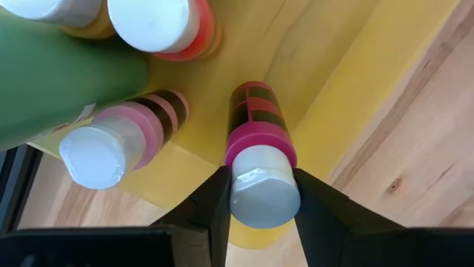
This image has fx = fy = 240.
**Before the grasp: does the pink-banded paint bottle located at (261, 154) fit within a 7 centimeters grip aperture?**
Yes

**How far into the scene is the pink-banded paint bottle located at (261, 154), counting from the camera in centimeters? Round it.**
10 centimeters

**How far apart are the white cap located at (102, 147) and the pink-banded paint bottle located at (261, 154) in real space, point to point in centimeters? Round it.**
6 centimeters

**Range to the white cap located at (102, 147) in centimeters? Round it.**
9 centimeters

